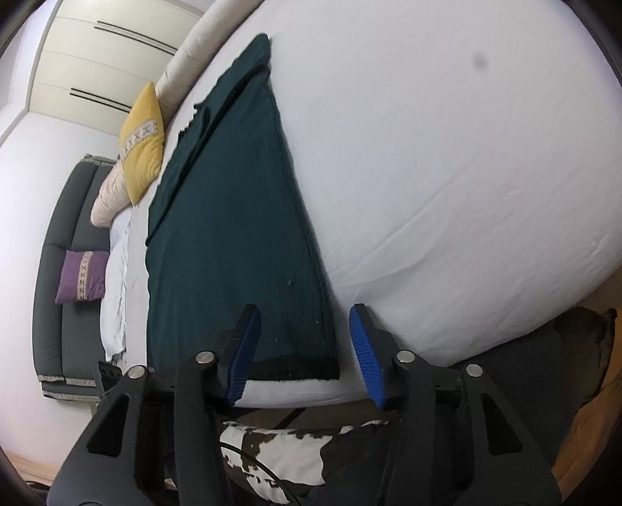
**From where the camera stands, is the point at (183, 152) or the point at (281, 230) closer? Tell me briefly.**
Should be the point at (281, 230).

**So how far away from us is the point at (384, 109) in this picture? Answer in a sentence.**
I'd estimate 132 mm.

**what is distance between the point at (258, 376) and the point at (281, 230)
Tell me briefly.**
About 120 mm, straight-line.

**Along the viewing direction, how far away is the point at (425, 314)? Answer in a sentence.**
It's roughly 103 mm from the lens.

**distance from the point at (425, 314) to the point at (414, 329)? Tell me briefly.**
Approximately 9 mm.

**Roughly how far is the point at (384, 109) from the point at (183, 152) in the actual scene? Tell me briefly.**
About 476 mm.

**closest to cam between the point at (258, 376) and the point at (326, 390)? Tell me briefly.**
Going with the point at (326, 390).

